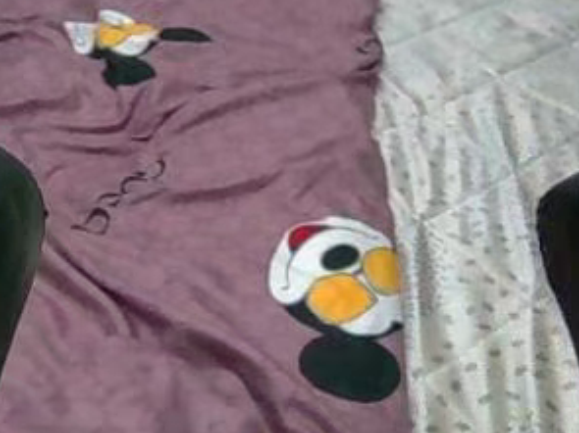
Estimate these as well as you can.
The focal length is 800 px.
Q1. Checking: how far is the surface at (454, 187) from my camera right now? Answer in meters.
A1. 0.606

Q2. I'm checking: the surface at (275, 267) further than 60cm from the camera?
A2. No.

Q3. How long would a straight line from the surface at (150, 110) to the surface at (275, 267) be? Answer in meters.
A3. 0.188

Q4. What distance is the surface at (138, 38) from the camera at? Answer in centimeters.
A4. 68.5

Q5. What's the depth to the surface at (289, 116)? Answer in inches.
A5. 23.9

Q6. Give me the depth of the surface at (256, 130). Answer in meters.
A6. 0.597

